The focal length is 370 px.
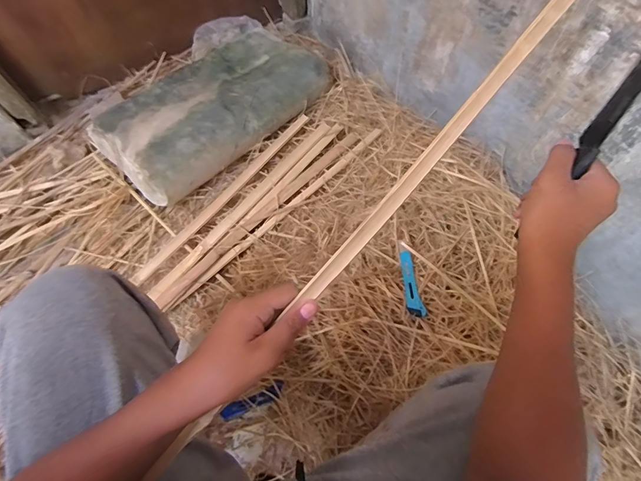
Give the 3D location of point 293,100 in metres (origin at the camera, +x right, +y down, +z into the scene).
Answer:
(-0.074, -0.379, 1.000)

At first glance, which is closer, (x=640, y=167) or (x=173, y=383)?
(x=173, y=383)

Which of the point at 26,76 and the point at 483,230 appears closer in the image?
the point at 483,230

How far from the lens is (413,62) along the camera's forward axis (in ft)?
2.919

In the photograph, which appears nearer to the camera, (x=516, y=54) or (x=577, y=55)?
(x=516, y=54)

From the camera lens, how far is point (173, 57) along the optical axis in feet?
3.766

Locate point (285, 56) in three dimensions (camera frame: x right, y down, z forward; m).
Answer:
(-0.100, -0.521, 1.045)

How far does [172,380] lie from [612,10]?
69.2cm

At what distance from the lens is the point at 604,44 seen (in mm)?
520

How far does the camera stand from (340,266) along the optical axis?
357mm

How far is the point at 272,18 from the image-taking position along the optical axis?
1245 mm

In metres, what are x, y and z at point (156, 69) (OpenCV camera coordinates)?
(-0.509, -0.531, 1.144)

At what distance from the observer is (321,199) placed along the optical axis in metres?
0.901

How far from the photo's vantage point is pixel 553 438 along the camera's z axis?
0.938ft

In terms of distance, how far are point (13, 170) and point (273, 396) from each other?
0.918 meters

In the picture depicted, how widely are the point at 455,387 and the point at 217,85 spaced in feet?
3.059

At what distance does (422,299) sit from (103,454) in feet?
1.912

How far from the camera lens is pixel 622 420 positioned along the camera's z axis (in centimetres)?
66.4

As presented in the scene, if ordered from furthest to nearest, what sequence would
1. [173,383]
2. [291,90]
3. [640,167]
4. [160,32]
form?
[160,32], [291,90], [640,167], [173,383]

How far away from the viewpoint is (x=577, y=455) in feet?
0.912

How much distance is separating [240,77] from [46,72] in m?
0.555

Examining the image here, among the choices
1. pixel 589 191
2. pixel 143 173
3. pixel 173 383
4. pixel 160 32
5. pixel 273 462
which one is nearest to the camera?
pixel 173 383

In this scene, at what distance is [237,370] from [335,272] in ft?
0.409
